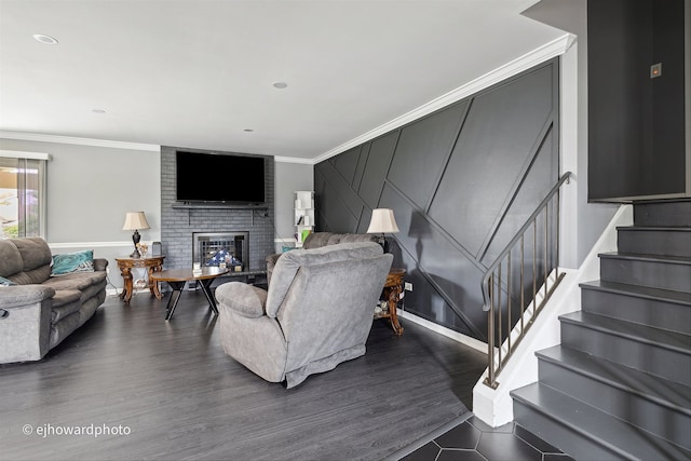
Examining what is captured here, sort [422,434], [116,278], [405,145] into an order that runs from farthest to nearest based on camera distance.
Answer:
[116,278] → [405,145] → [422,434]

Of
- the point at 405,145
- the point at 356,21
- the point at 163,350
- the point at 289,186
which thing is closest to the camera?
the point at 356,21

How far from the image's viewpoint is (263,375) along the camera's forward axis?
2.45 meters

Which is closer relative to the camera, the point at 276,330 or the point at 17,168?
the point at 276,330

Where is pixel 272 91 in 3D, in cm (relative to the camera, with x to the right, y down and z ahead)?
(-75, -144, 345)

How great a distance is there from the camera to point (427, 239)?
381 cm

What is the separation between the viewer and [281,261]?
218 cm

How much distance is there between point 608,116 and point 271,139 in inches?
173

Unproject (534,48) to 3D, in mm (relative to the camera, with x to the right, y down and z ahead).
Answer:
(1482, -1427, 2613)

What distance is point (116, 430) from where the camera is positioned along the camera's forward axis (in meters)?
1.90

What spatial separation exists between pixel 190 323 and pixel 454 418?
10.3ft

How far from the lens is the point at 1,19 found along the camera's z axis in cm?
223

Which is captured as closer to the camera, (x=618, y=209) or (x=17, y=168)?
(x=618, y=209)

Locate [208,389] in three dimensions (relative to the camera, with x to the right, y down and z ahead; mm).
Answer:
(-967, 1124, 2367)

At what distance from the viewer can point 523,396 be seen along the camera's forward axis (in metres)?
1.93

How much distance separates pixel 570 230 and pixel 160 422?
2974mm

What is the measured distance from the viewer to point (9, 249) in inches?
145

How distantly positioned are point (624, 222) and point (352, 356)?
229 cm

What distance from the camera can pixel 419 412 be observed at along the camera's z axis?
207 cm

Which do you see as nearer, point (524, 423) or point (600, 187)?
point (524, 423)

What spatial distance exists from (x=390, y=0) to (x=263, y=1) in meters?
0.78

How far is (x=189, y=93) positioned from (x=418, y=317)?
354 cm

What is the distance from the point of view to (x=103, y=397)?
7.39 feet
